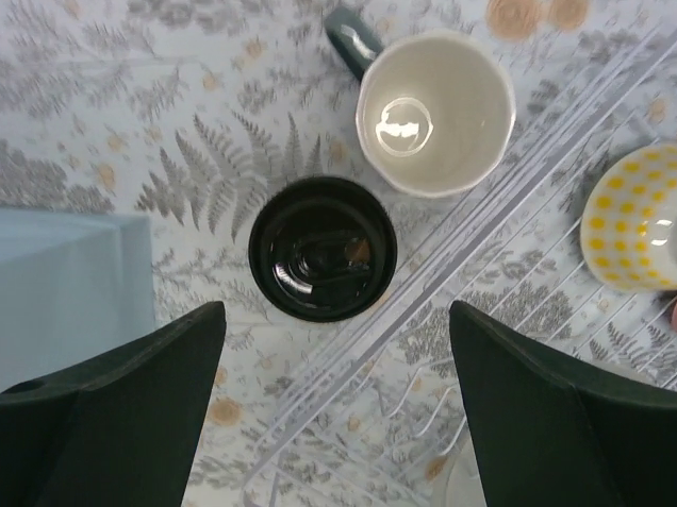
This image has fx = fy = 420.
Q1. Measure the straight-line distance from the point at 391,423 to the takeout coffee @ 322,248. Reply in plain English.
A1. ~0.228 metres

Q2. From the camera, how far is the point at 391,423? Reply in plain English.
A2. It's 0.389 metres away.

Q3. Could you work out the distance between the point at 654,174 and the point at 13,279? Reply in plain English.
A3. Looks like 0.509 metres.

